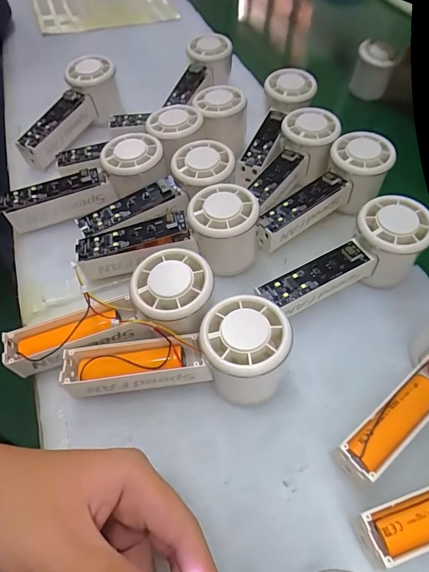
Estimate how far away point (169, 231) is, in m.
0.294
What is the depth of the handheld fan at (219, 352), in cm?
26.5
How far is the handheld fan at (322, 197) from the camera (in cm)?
35.2
